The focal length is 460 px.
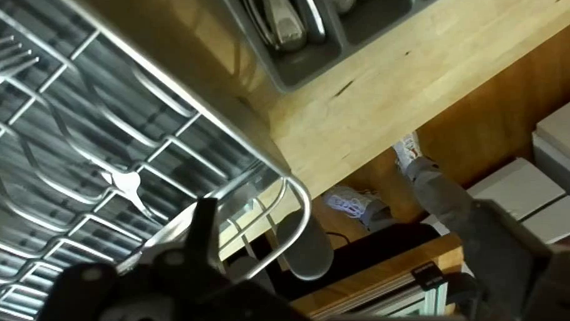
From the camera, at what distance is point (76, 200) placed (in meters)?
0.347

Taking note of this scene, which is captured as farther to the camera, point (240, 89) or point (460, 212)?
point (460, 212)

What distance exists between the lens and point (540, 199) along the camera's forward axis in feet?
6.543

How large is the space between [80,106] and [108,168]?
0.051 metres

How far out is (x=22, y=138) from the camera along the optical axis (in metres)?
0.299

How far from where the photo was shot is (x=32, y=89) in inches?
11.00

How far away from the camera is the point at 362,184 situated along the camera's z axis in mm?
1887

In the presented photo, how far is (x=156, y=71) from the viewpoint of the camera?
22.4 centimetres

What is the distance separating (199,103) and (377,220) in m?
1.676

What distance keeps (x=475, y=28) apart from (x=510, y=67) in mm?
1484

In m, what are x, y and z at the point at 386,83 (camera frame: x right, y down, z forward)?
(0.096, -0.074, 0.447)

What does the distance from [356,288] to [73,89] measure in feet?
1.673

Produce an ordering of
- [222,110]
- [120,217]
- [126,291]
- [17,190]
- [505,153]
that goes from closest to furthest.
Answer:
1. [126,291]
2. [222,110]
3. [17,190]
4. [120,217]
5. [505,153]

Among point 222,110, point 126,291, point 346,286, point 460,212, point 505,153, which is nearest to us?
point 126,291

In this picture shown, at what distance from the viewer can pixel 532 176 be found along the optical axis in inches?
80.81

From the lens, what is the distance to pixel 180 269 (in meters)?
0.109

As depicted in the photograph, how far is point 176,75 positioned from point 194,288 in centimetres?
16.0

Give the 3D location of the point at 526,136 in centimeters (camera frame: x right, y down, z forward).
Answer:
(103.7, -10.1, 206.4)

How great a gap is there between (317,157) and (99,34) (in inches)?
10.01

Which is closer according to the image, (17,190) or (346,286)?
(17,190)

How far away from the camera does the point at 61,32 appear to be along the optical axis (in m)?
0.269

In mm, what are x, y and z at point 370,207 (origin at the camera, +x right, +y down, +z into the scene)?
(334, 187, 1840)

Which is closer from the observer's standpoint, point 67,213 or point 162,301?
point 162,301
